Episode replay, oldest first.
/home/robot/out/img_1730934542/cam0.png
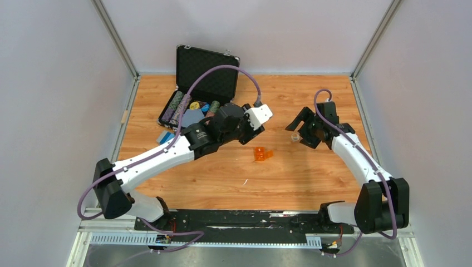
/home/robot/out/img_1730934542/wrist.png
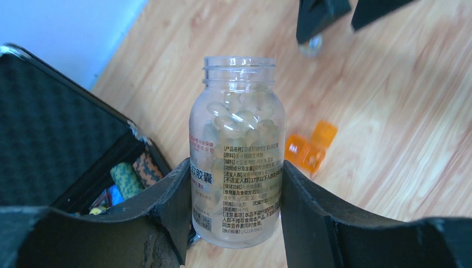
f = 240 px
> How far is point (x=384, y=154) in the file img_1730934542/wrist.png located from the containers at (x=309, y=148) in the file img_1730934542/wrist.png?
In the real scene, point (x=384, y=154) in the file img_1730934542/wrist.png and the containers at (x=309, y=148) in the file img_1730934542/wrist.png are separated by 10.5 centimetres, point to point.
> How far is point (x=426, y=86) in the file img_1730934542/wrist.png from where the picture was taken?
The estimated depth of point (x=426, y=86) in the file img_1730934542/wrist.png from the camera is 33.8 centimetres.
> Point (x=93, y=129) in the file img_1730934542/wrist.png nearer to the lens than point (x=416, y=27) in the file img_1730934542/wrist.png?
Nope
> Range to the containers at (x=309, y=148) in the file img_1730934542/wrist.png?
Measured from the camera, the containers at (x=309, y=148) in the file img_1730934542/wrist.png is 35.2 centimetres away.
